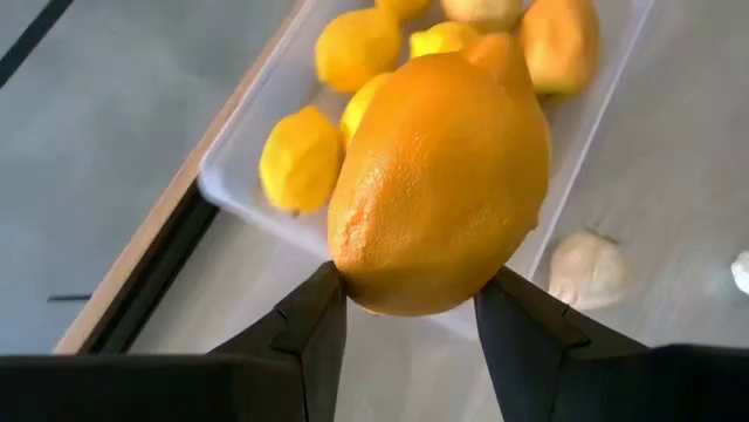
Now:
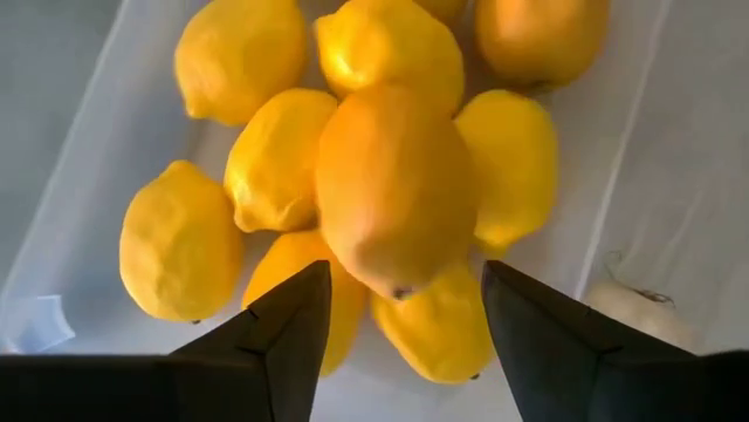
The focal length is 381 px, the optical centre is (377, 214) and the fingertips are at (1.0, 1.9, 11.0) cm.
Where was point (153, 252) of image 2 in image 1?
[290, 156]
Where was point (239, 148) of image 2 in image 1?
[352, 104]
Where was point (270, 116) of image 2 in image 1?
[377, 85]
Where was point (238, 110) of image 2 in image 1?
[352, 81]
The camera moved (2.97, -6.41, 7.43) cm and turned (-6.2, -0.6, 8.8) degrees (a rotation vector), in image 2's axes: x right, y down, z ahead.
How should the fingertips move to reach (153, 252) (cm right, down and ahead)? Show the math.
Match in image 1: (290, 156)
Lens distortion: small
With the camera's turn undone = (290, 156) rotated by (6.2, 0.6, -8.8) degrees = (281, 127)
Disparity in x = 281 - 153 = 128 px
Pixels from centre = 281 - 377 = -96 px
Depth = (focal length * move right - pixels from centre * move ahead) / disparity = (381 * 2.97 - (-96) * 7.43) / 128 = (1131.57 - (-713.28)) / 128 = 1844.85 / 128 = 14.4 cm
Right of the camera = (x - centre x) * depth / focal length = (153 - 377) * 14.4 / 381 = -8.5 cm
Down from the camera = (y - centre y) * depth / focal length = (252 - 214) * 14.4 / 381 = 1.4 cm
Offset = (right, down, depth) - fingertips = (-8.5, 1.4, 14.4) - (1.0, 1.9, 11.0) = (-9.5, -0.5, 3.4) cm
Between the fingers? no
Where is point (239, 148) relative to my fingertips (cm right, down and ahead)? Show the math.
Match in image 1: (352, 104)
Lens distortion: small
With the camera's turn undone = (352, 104) rotated by (6.2, 0.6, -8.8) degrees = (335, 63)
Disparity in x = 335 - 239 = 96 px
Pixels from centre = 335 - 377 = -42 px
Depth = (focal length * move right - pixels from centre * move ahead) / disparity = (381 * 2.97 - (-42) * 7.43) / 96 = (1131.57 - (-312.06)) / 96 = 1443.63 / 96 = 15.0 cm
Right of the camera = (x - centre x) * depth / focal length = (239 - 377) * 15.0 / 381 = -5.4 cm
Down from the camera = (y - centre y) * depth / focal length = (148 - 214) * 15.0 / 381 = -2.6 cm
Offset = (right, down, depth) - fingertips = (-5.4, -2.6, 15.0) - (1.0, 1.9, 11.0) = (-6.4, -4.5, 4.0) cm
Between the fingers? no
